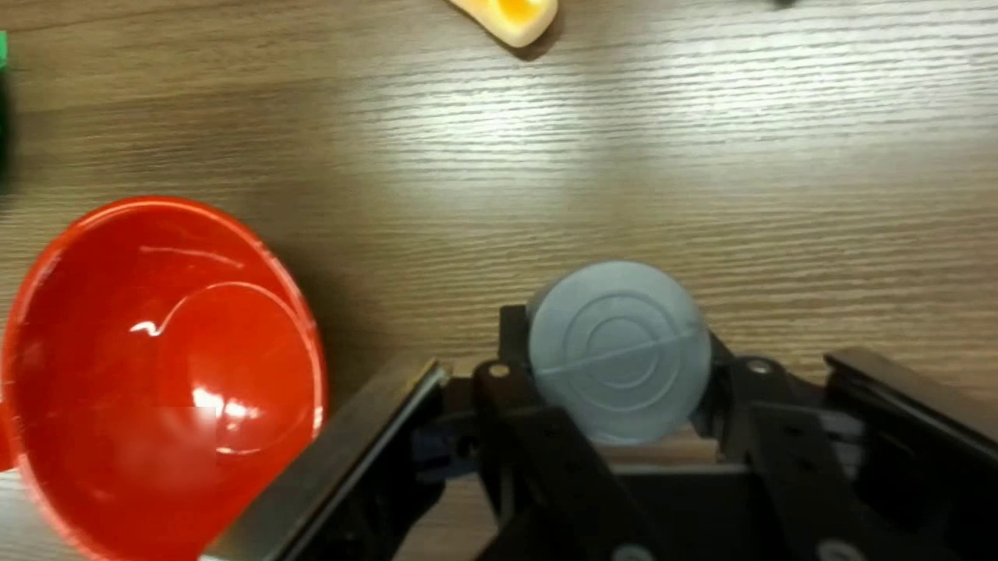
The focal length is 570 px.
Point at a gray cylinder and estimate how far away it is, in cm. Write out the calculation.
Pixel: (621, 351)
Endpoints: (579, 269), (663, 437)
Span in the image = √((663 - 579)² + (437 - 269)²) = 188 px
Physical span ≈ 4.4 cm
Distance = focal length · physical span / span in the image = 570 · 4.4 / 188 = 13.3 cm
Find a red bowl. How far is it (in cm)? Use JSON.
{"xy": [163, 334], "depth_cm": 29.2}
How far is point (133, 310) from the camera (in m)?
0.284
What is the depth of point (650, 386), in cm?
13.4
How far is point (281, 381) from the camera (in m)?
0.278
